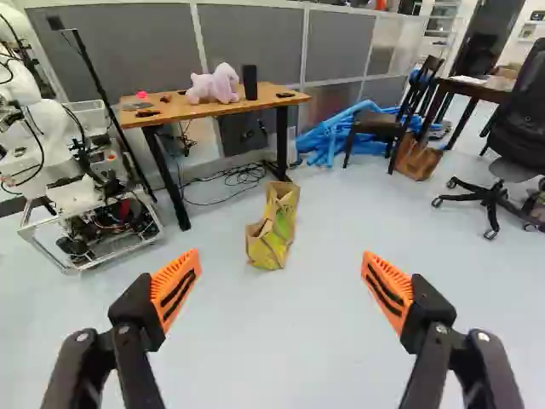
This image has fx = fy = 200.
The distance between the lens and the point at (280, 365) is 31.3 in.
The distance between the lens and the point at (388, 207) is 61.3 in.
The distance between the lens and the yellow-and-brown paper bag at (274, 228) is 42.4 in.
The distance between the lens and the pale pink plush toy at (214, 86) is 42.2 in.
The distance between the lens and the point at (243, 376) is 30.2 in.
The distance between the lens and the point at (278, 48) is 64.3 in.
